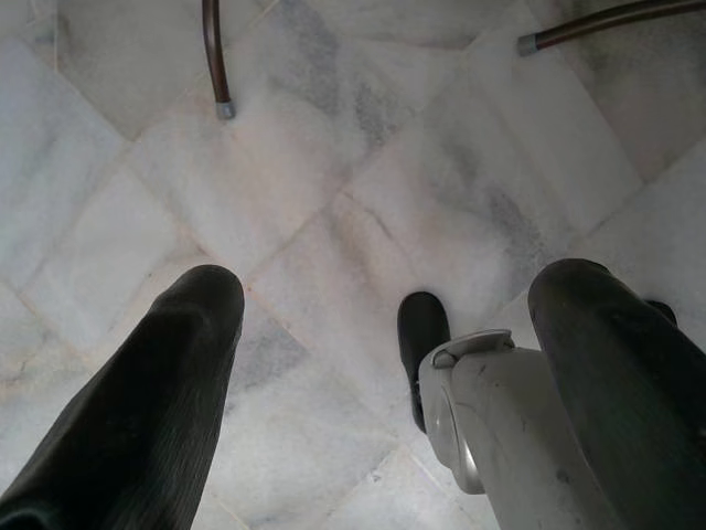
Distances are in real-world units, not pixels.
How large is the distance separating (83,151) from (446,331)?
567mm

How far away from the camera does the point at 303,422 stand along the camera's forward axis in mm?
608

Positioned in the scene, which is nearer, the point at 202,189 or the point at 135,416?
the point at 135,416

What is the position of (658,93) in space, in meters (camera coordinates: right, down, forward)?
(0.399, -0.227, 0.588)

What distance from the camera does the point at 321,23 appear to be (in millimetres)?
613

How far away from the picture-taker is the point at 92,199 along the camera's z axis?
2.079 feet

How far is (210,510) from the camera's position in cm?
61.7

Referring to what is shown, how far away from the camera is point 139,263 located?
62.8cm

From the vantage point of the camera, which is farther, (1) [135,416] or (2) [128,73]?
(2) [128,73]

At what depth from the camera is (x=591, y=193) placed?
590 millimetres

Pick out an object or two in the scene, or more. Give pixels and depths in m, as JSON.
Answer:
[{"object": "floor", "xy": [364, 188], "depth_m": 0.607}]

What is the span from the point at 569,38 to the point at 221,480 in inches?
29.18

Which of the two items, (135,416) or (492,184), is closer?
(135,416)

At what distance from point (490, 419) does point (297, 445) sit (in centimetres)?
46.8

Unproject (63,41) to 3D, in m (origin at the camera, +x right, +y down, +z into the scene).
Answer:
(-0.423, -0.322, 0.640)

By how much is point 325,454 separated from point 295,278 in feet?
0.794

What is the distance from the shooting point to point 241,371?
0.616 meters

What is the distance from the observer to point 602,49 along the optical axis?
1.944 ft
